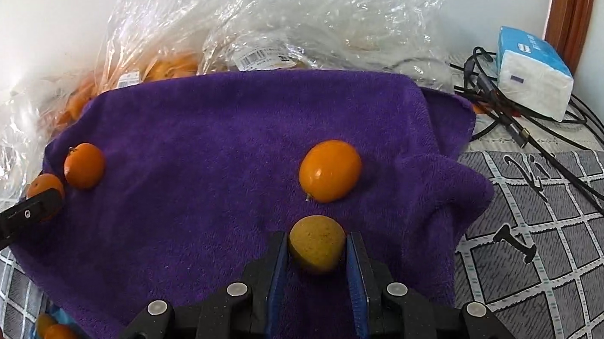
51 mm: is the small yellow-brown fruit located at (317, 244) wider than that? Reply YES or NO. NO
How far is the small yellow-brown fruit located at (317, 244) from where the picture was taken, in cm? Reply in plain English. Relative to the camera, the small yellow-brown fruit located at (317, 244) sits at a depth of 10.8 cm.
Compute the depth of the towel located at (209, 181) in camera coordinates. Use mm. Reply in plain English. From the viewpoint of this photo, the towel located at (209, 181) is 166 mm away.
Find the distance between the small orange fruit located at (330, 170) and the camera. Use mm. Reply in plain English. The range from the camera to the small orange fruit located at (330, 170) is 136 mm.
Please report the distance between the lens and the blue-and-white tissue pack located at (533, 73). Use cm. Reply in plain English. The blue-and-white tissue pack located at (533, 73) has a depth from the camera of 18.7 cm.
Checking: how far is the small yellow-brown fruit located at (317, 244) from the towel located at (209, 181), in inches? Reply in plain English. A straight line from the small yellow-brown fruit located at (317, 244) to the towel located at (209, 181) would be 3.8 in long.
